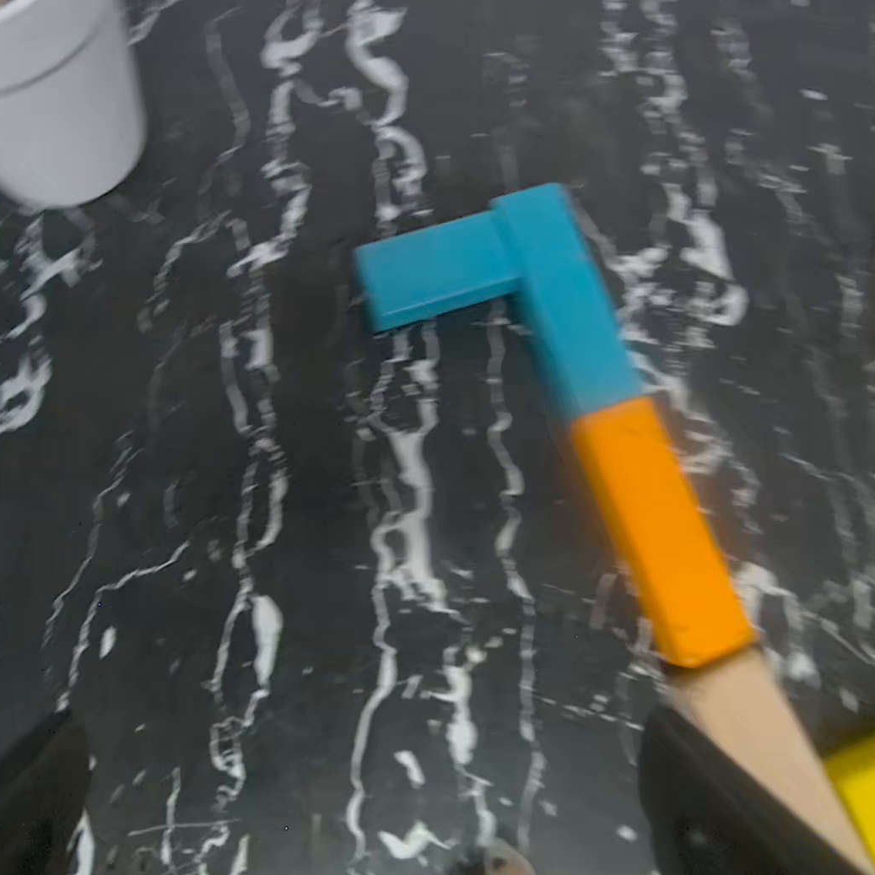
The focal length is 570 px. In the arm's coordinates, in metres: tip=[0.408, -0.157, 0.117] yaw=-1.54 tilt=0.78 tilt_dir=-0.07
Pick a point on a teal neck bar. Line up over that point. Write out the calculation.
Teal neck bar: pixel (570, 301)
Spot straight below the gripper: (338, 671)
Offset right in the picture ≈ 0.088 m
Offset up in the picture ≈ 0.123 m
Picture right, in the arm's axes = (cos(yaw), sin(yaw)) = (cos(-1.54), sin(-1.54)) = (0.031, -1.000)
Picture up, in the arm's axes = (-sin(yaw), cos(yaw)) = (1.000, 0.031)
Move = offset right * picture right + offset up * picture up = 0.088 * (0.031, -1.000) + 0.123 * (1.000, 0.031) = (0.126, -0.084) m
Goal = tip + move = (0.408, -0.157) + (0.126, -0.084) = (0.534, -0.241) m
Length of the move = sqrt(0.126^2 + (-0.084)^2) = 0.151 m
Already lined up (within 0.02 m)? 0.151 >= 0.02, so no
